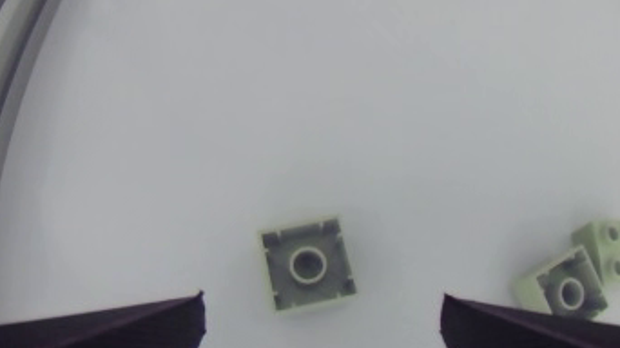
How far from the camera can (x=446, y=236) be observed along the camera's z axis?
17.2 centimetres

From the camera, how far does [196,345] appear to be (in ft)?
0.322

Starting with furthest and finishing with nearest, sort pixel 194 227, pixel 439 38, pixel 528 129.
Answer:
pixel 439 38 > pixel 528 129 > pixel 194 227

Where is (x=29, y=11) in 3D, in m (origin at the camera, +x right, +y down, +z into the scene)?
(-0.179, -0.106, 0.204)

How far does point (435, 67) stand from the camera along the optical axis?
0.691 ft

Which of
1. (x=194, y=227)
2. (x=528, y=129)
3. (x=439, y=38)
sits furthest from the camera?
(x=439, y=38)

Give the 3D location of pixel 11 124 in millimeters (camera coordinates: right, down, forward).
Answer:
(-175, -32, 195)

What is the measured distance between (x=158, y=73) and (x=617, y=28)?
322 millimetres

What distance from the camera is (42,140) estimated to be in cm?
19.3

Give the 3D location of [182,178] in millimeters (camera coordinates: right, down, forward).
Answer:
(-59, 2, 183)

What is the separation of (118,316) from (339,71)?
0.548 ft

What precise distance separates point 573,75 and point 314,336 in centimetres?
21.4

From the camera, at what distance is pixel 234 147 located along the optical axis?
0.622 ft

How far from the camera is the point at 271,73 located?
0.208m

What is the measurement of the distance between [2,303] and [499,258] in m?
0.240

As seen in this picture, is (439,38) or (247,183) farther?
(439,38)

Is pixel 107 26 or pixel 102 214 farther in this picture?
pixel 107 26

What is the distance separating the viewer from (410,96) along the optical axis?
0.662ft

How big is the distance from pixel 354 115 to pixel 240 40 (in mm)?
78

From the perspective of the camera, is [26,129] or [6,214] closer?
[6,214]

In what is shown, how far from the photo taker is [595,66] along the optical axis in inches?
8.60

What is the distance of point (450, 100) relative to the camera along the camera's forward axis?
0.202 m

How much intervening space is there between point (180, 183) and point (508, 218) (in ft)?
0.499
